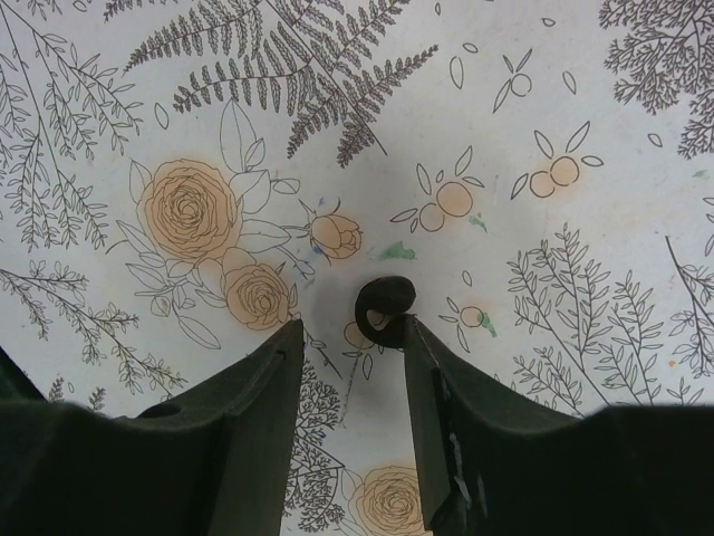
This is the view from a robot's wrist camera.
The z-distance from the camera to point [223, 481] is 6.2 centimetres.
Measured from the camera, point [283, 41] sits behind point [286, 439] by 3.3 centimetres.
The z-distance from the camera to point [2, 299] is 18.7 centimetres.
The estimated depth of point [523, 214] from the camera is 14.9 centimetres.
